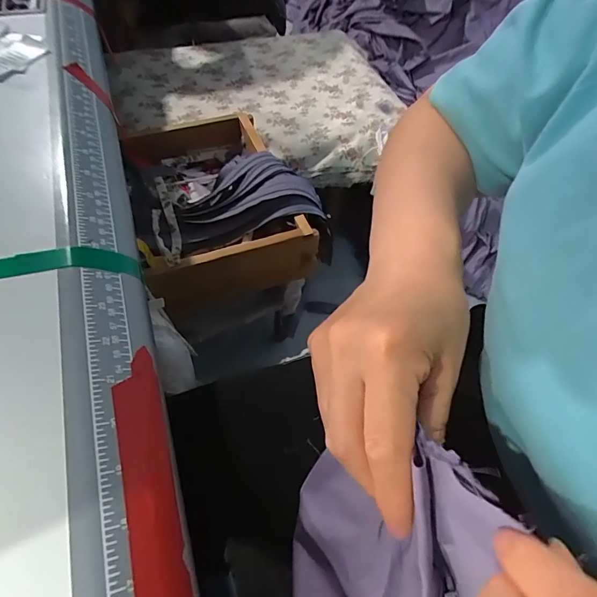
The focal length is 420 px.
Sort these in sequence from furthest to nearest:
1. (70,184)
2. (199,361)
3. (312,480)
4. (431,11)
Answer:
(431,11) → (199,361) → (70,184) → (312,480)

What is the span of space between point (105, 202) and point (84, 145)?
64mm

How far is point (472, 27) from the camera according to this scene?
1747mm

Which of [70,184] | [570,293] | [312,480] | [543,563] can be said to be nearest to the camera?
[543,563]

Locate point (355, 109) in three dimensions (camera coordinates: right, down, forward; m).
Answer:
(0.130, -0.430, 0.949)

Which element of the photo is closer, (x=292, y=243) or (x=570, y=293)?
(x=570, y=293)

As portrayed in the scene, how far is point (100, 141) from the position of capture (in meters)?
0.355

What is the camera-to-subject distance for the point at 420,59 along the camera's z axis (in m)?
1.732

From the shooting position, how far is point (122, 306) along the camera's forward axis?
10.62 inches

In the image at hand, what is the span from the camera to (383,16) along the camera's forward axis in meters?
1.667

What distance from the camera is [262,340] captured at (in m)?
1.104

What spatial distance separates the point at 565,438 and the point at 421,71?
1.911 m

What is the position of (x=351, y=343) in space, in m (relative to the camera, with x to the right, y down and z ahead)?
(0.022, 0.019, 0.175)

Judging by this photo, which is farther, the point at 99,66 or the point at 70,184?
the point at 99,66

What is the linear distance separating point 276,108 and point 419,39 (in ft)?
3.729

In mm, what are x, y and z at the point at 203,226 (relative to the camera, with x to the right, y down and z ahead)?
(-141, -107, 624)

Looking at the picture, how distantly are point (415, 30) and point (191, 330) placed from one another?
159.0 cm

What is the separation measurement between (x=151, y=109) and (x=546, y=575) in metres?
0.985

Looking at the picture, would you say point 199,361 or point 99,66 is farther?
point 199,361

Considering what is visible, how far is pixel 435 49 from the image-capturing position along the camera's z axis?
173.3 centimetres

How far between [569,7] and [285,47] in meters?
1.060

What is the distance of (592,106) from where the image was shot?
198mm

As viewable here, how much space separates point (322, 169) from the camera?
2.924 feet
